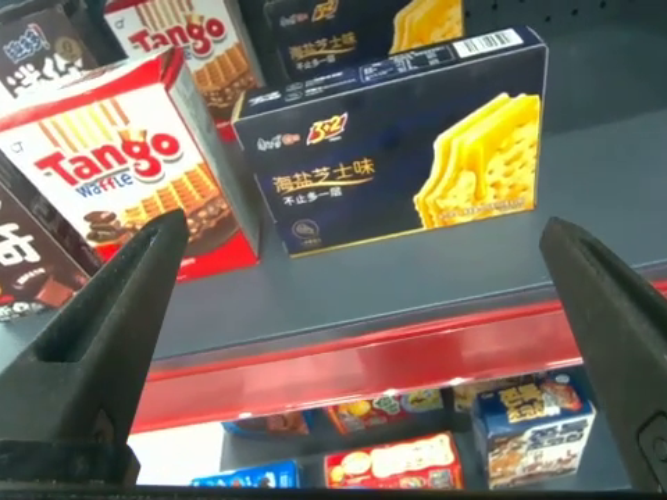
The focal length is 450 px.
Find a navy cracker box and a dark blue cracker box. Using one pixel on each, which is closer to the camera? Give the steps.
Navy cracker box: at (391, 143), depth ≈ 24.9 cm
Dark blue cracker box: at (532, 415), depth ≈ 44.9 cm
Depths: 24.9 < 44.9
Closer: navy cracker box
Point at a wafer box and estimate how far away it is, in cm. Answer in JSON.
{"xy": [113, 143], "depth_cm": 22.7}
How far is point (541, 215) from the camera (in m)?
0.277
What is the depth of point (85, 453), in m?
0.068
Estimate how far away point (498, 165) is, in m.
0.258
